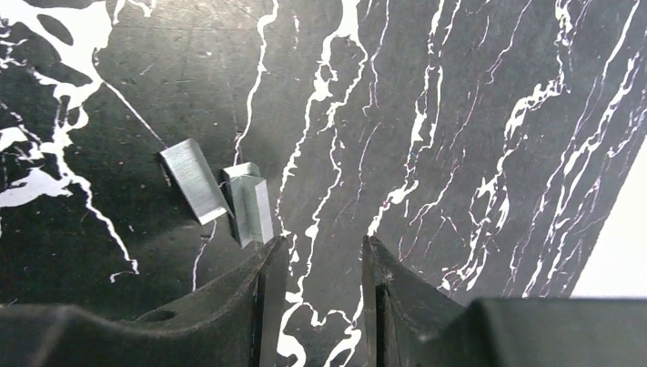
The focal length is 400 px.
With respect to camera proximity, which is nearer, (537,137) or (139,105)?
(139,105)

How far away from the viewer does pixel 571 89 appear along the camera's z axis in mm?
284

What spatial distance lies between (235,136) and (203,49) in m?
0.034

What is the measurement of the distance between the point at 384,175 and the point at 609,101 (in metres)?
0.246

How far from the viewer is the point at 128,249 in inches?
6.03

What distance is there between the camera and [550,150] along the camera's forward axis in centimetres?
29.6

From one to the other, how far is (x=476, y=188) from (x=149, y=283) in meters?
0.204

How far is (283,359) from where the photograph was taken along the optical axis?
21.9cm

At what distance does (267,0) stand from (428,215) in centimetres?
15.5

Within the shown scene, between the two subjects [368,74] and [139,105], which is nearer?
[139,105]

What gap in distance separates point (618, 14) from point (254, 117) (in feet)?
0.953

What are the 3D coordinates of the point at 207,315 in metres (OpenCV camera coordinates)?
(-0.022, 0.025, 0.074)

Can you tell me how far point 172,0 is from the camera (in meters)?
0.133

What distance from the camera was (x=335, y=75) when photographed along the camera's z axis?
0.174m

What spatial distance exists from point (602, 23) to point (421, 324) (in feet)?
1.029

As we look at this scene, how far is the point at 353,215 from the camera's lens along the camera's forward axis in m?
0.209

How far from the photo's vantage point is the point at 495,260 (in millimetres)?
312

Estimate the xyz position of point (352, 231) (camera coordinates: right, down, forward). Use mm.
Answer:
(16, 26, 214)

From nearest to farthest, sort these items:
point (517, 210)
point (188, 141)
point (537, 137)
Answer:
1. point (188, 141)
2. point (537, 137)
3. point (517, 210)

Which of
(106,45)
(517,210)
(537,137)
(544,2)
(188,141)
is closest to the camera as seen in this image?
(106,45)

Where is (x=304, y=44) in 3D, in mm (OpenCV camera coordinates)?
(-7, -56, 162)

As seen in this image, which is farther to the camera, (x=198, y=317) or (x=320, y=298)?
(x=320, y=298)

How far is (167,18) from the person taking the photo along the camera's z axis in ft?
0.440
